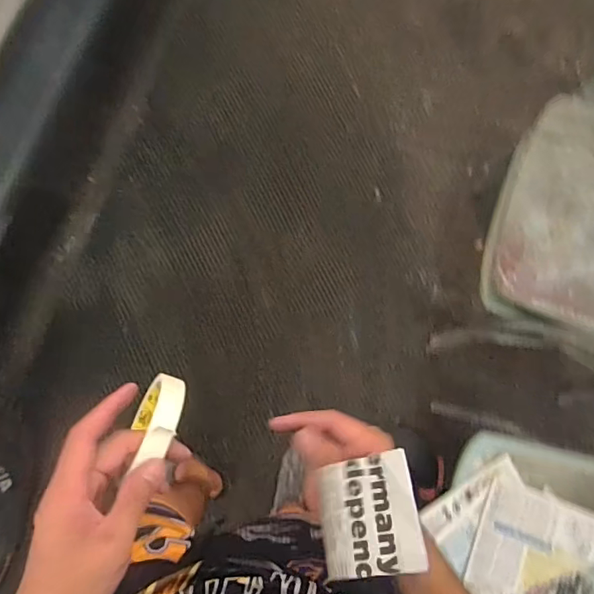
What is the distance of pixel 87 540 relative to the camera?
1.063 ft

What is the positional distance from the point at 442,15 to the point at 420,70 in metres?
0.174

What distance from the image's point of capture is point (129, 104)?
1.433 metres

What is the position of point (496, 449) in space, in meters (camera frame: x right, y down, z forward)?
(0.385, 0.292, 0.908)

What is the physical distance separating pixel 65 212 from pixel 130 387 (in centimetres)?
117.4

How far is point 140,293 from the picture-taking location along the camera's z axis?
4.482ft

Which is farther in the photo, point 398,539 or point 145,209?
point 145,209

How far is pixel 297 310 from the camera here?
1.349 metres

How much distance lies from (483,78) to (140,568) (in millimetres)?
1439

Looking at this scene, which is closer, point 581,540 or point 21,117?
point 581,540

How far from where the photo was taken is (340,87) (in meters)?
1.432

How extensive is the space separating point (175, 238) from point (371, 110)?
26.60 inches

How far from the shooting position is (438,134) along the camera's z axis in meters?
1.401

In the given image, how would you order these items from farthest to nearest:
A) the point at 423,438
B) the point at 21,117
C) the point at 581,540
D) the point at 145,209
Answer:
the point at 145,209
the point at 423,438
the point at 21,117
the point at 581,540

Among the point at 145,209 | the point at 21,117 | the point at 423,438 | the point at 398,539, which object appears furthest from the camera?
the point at 145,209

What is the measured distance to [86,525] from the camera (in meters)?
0.326

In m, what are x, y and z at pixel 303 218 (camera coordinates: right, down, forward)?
(0.023, -0.224, 1.389)

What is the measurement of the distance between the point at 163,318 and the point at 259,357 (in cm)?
28.4

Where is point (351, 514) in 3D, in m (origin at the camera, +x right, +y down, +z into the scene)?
(0.039, 0.153, 0.337)

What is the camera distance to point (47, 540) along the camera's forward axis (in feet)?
1.049

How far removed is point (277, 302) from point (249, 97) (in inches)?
24.22

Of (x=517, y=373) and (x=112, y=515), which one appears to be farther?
(x=517, y=373)

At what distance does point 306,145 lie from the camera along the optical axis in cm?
141.3
